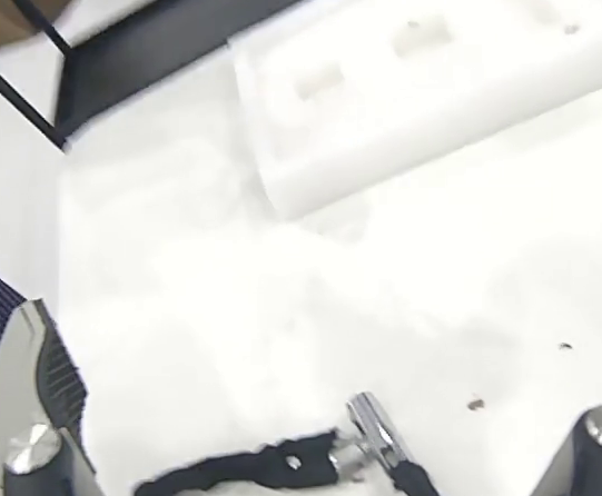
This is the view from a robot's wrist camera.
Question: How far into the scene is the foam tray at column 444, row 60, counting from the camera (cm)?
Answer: Somewhere near 40 cm.

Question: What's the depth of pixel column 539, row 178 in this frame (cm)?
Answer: Roughly 36 cm from the viewpoint.

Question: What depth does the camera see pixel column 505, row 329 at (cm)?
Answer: The depth is 31 cm.

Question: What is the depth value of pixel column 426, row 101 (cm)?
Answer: 38 cm, roughly.

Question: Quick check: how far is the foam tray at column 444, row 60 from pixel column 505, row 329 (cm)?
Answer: Roughly 21 cm.

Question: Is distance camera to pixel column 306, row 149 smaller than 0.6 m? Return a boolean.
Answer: true

